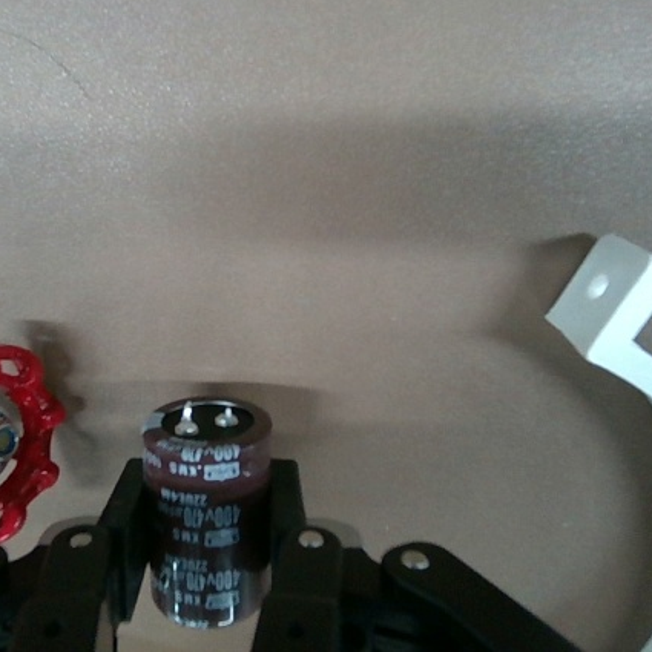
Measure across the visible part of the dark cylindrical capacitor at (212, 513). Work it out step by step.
Real size ≈ 2.6 cm
Edges: (155, 513), (269, 513)
Apparent size = 269 − 155 = 114 px
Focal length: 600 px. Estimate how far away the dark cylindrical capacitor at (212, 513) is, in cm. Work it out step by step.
Distance = focal length × real size ÷ apparent size = 600 × 2.6 ÷ 114 = 13.7 cm
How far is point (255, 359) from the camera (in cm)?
16.2
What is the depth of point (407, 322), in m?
0.155
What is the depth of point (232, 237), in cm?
15.4
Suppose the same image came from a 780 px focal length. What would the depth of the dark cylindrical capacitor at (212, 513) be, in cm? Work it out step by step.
Distance = focal length × real size ÷ apparent size = 780 × 2.6 ÷ 114 = 17.8 cm
